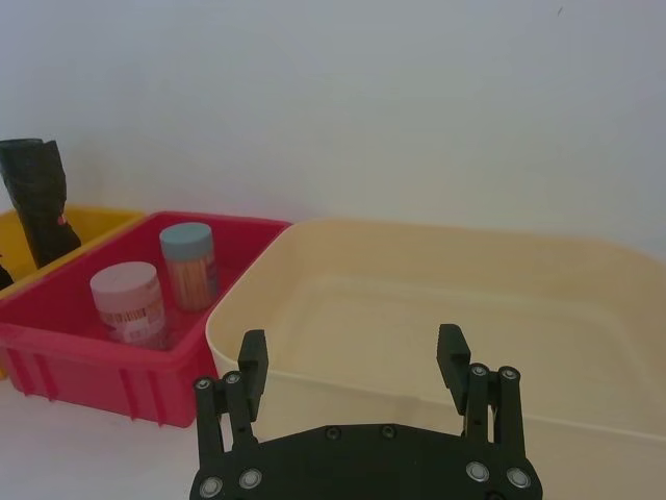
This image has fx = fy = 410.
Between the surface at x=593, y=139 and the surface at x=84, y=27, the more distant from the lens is the surface at x=84, y=27.
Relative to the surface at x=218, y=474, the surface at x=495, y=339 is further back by 291 millimetres.
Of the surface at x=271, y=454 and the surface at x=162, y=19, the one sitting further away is the surface at x=162, y=19.
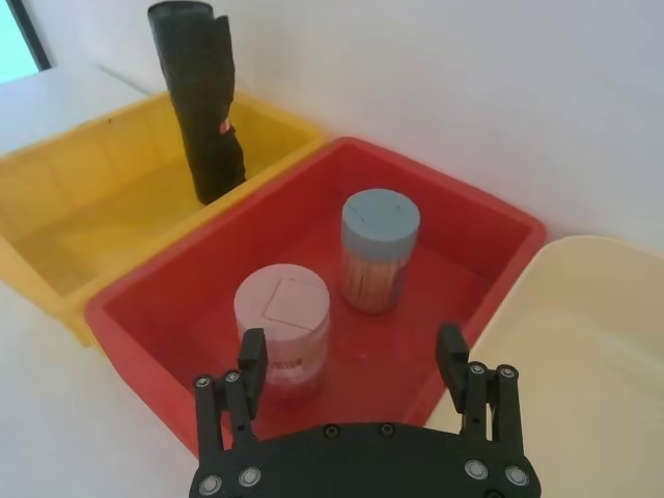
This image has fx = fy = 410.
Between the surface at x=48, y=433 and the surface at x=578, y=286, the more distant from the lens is the surface at x=578, y=286.
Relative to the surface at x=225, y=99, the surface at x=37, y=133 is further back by 149 millimetres.
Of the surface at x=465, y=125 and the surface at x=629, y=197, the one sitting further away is the surface at x=465, y=125.
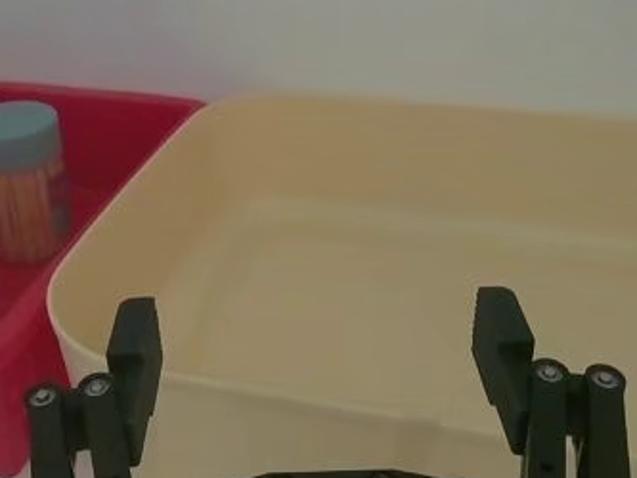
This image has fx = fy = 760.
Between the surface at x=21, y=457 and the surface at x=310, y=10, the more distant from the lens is the surface at x=310, y=10.
